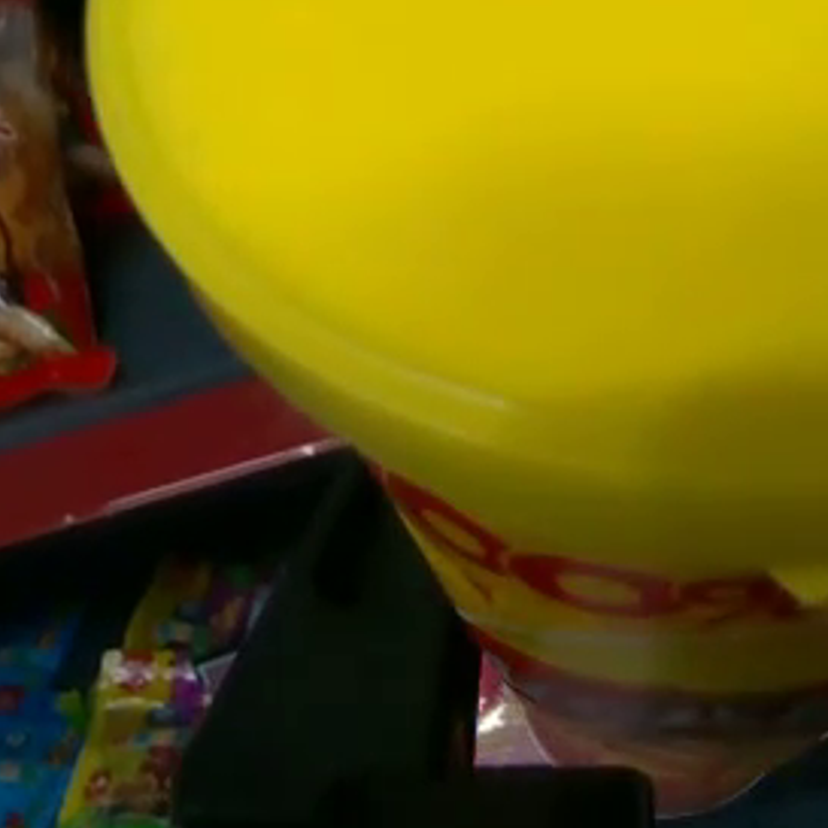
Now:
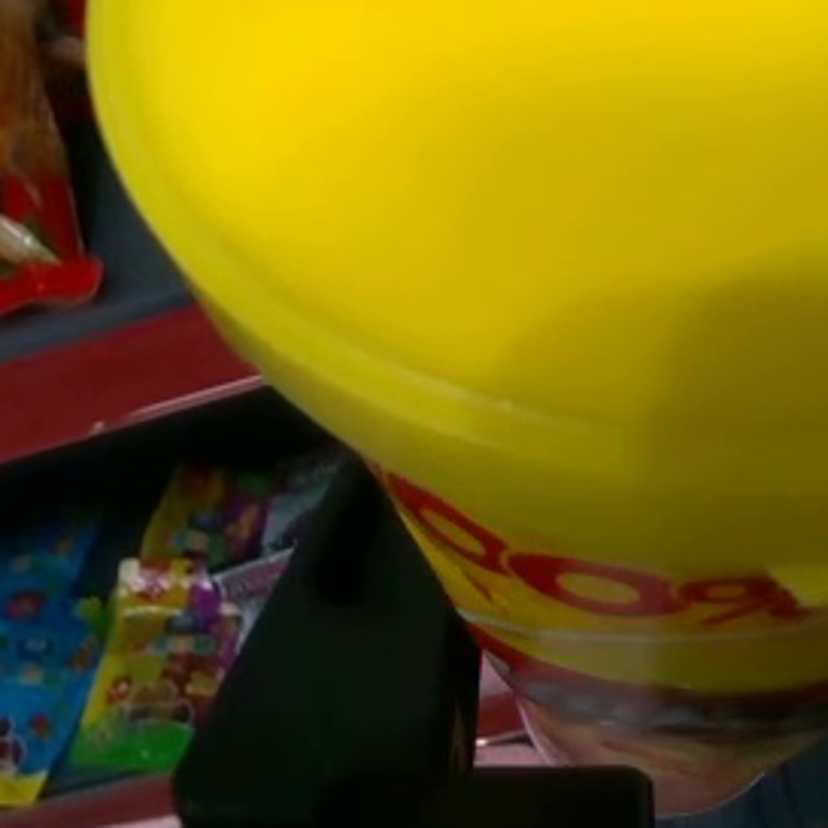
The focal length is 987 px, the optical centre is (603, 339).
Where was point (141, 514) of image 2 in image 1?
[124, 607]
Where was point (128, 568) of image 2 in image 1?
[111, 659]
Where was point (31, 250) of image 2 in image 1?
[49, 340]
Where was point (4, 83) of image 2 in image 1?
[29, 186]
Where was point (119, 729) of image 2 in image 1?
[97, 825]
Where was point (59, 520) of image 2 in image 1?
[42, 612]
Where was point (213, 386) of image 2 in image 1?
[219, 468]
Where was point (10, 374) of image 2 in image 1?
[25, 457]
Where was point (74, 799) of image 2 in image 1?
out of view
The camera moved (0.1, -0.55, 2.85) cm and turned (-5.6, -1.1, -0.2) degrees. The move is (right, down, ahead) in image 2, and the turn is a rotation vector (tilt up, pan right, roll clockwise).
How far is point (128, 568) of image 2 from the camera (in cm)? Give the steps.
Same point in image 1: (111, 659)
Lens distortion: small
Without the rotation = (111, 659) rotated by (5.6, 1.1, 0.2) degrees = (146, 551)
Parallax in x = 146 - 128 = 18 px
Pixels from centre = 146 - 603 = -457 px
Depth = (focal length · move right - pixels from centre · move ahead) / parallax = (987 · 0.1 - (-457) · 2.85) / 18 = (98.7 - (-1302.45)) / 18 = 1401.15 / 18 = 77.8 cm
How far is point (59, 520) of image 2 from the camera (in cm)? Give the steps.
Same point in image 1: (42, 612)
Lens distortion: small
Without the rotation = (42, 612) rotated by (5.6, 1.1, 0.2) degrees = (78, 506)
Parallax in x = 78 - 59 = 19 px
Pixels from centre = 78 - 603 = -525 px
Depth = (focal length · move right - pixels from centre · move ahead) / parallax = (987 · 0.1 - (-525) · 2.85) / 19 = (98.7 - (-1496.25)) / 19 = 1594.95 / 19 = 83.9 cm
